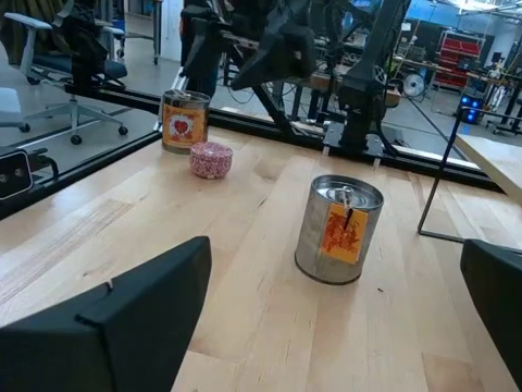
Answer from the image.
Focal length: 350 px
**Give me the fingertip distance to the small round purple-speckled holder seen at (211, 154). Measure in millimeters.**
Distance from the fingertips to the small round purple-speckled holder: 435 mm.

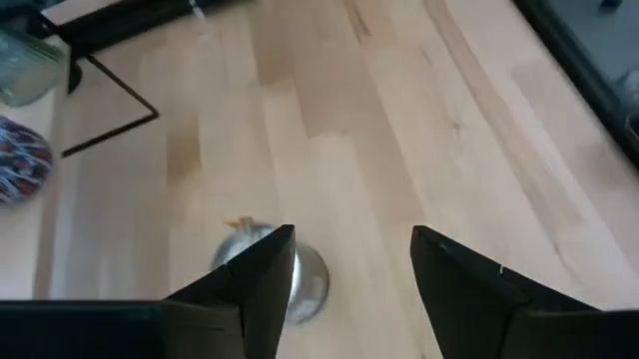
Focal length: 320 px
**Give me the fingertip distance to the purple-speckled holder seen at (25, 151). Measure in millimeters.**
Distance from the fingertips to the purple-speckled holder: 259 mm.

